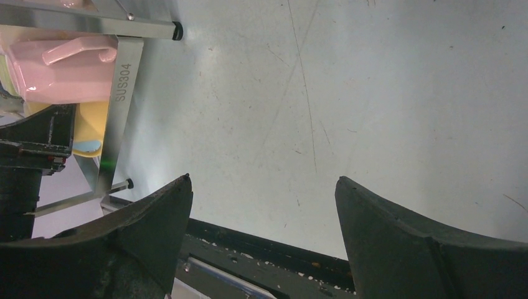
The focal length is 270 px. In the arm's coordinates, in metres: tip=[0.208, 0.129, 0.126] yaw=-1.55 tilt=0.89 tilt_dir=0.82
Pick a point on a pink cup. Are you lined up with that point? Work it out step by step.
Pink cup: at (61, 70)
Going straight down, the gripper lands at: (353, 137)
Gap right in the picture ≈ -0.304 m
Gap up in the picture ≈ 0.053 m
Picture right, in the arm's axes = (cos(yaw), sin(yaw)) = (cos(-1.55), sin(-1.55)) = (0.021, -1.000)
Picture up, in the arm's axes = (-sin(yaw), cos(yaw)) = (1.000, 0.021)
Move = gap right * picture right + gap up * picture up = -0.304 * (0.021, -1.000) + 0.053 * (1.000, 0.021) = (0.047, 0.305) m
New position = tip + move = (0.208, 0.129) + (0.047, 0.305) = (0.255, 0.434) m
Length of the move = sqrt(0.047^2 + 0.305^2) = 0.309 m
Lined up (within 0.02 m)? 0.309 >= 0.02, so no
